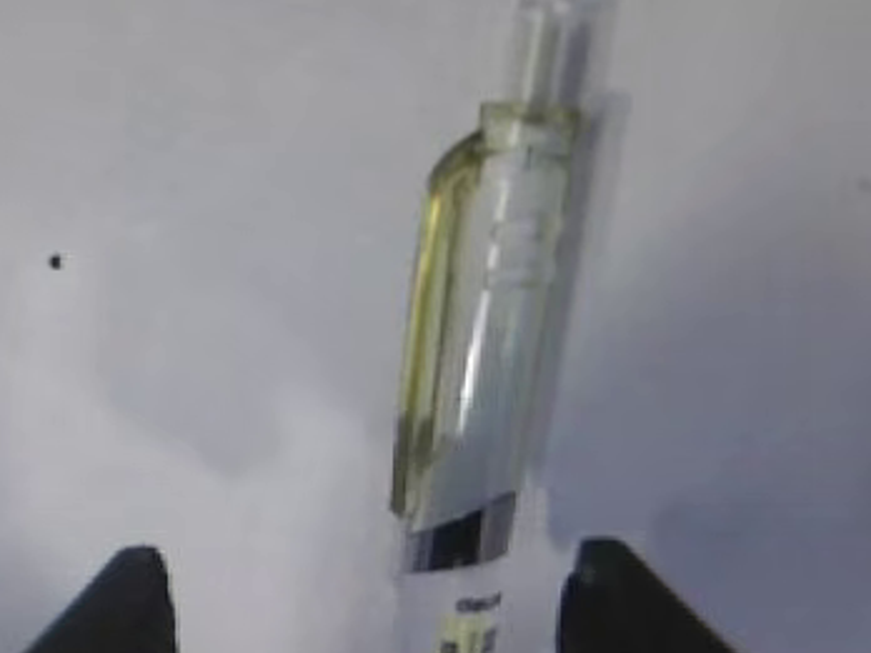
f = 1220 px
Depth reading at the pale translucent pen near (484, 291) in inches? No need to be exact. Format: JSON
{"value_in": 5}
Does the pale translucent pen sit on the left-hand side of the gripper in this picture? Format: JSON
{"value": false}
